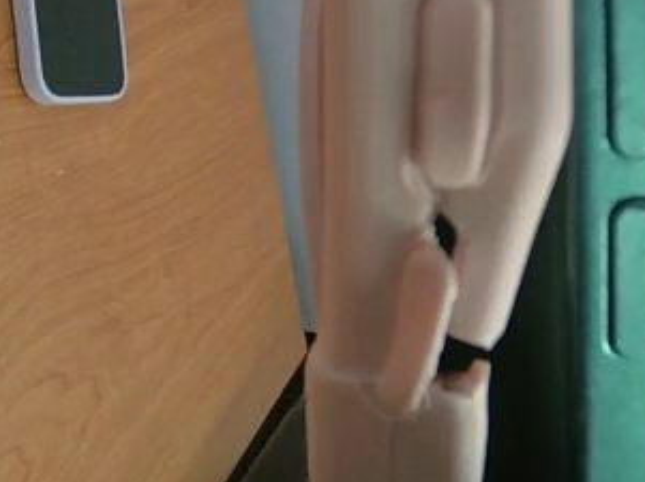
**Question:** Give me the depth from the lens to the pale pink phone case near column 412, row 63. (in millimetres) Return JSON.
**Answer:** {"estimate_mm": 46}

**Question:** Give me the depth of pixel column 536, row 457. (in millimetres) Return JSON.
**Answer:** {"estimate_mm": 63}

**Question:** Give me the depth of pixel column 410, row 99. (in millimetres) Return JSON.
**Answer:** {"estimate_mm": 46}

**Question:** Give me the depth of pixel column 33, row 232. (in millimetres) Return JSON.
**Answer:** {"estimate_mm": 411}

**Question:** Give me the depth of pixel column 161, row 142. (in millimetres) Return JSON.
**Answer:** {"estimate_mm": 526}

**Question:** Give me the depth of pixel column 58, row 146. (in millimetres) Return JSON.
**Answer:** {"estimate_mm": 428}

